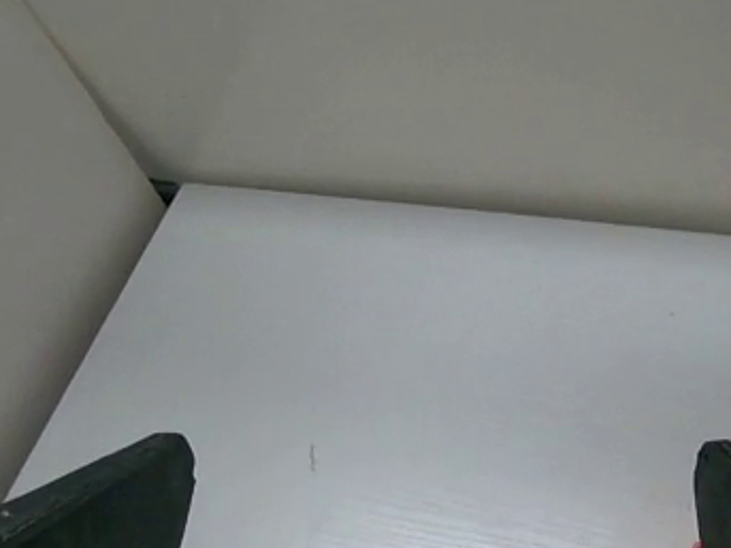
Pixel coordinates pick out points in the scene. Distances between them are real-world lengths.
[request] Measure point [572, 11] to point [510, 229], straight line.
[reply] about 16.2cm
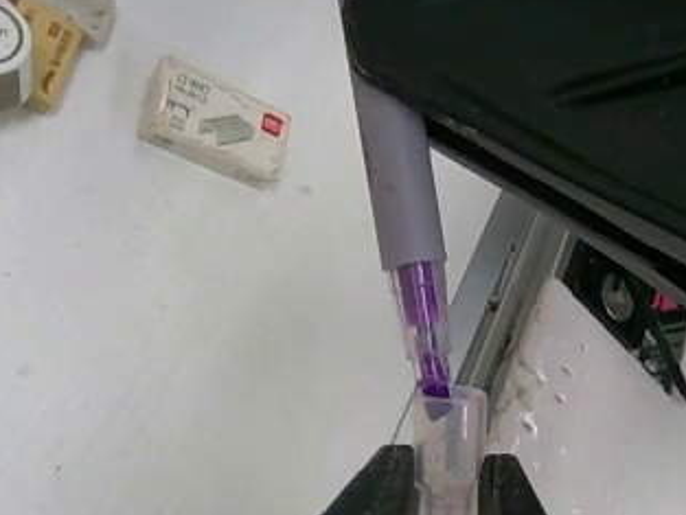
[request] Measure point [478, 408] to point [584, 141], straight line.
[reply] about 4.7cm
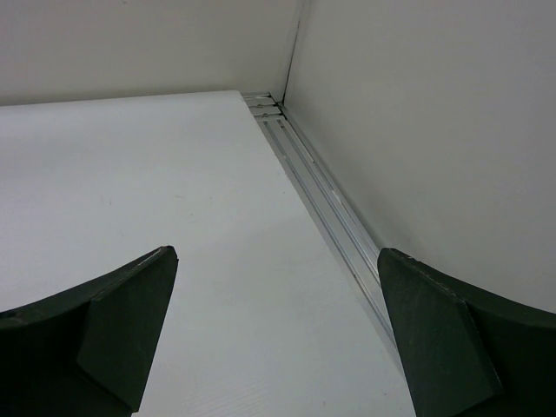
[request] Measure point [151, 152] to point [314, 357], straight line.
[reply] about 37.3cm
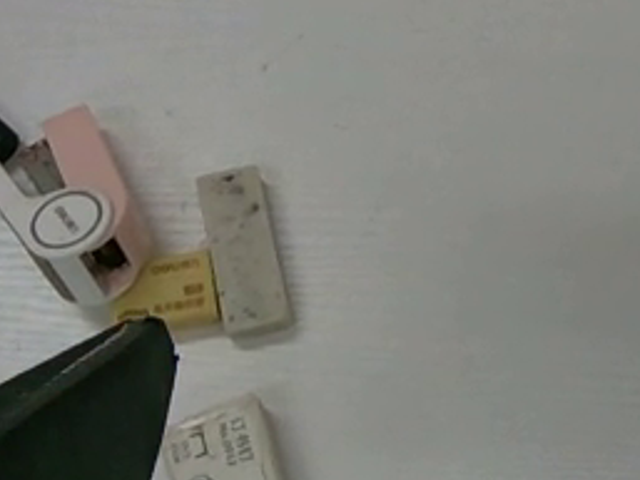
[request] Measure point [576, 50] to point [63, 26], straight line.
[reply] about 18.3cm
